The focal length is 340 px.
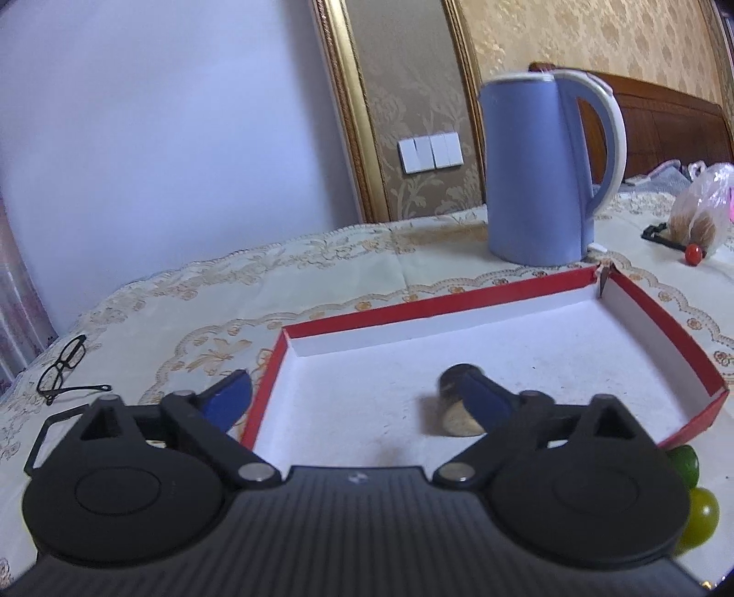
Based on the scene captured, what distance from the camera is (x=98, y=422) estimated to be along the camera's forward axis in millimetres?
66

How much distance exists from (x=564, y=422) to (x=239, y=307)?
0.43 meters

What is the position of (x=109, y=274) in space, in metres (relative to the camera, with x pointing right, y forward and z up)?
(-0.804, 0.898, 0.051)

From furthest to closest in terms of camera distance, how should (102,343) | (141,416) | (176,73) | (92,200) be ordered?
(92,200) > (176,73) > (102,343) > (141,416)

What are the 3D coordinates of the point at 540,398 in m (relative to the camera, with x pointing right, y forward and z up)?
(0.054, 0.087, -0.032)

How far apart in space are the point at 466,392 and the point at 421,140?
2.732 ft

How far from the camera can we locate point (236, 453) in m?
0.07

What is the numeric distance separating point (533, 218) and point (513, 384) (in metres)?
0.22

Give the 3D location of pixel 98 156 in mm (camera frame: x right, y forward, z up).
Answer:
(-783, 758, 406)

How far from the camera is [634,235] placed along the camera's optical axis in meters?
0.38

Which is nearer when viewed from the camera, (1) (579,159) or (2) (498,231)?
(1) (579,159)

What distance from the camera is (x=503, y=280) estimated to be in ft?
1.20

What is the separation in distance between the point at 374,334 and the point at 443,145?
28.42 inches

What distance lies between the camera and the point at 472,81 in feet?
2.53

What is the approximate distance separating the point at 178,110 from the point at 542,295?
97.4cm

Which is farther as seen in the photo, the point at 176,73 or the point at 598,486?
the point at 176,73

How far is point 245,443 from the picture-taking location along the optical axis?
0.19 meters

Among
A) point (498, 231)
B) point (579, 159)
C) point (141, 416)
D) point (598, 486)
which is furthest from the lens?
point (498, 231)

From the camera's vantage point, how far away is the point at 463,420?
0.19 m

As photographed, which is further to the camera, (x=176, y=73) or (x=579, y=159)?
(x=176, y=73)

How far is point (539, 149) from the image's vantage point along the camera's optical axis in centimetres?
31.9

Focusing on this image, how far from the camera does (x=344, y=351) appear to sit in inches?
11.98

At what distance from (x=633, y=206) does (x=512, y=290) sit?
0.47 m
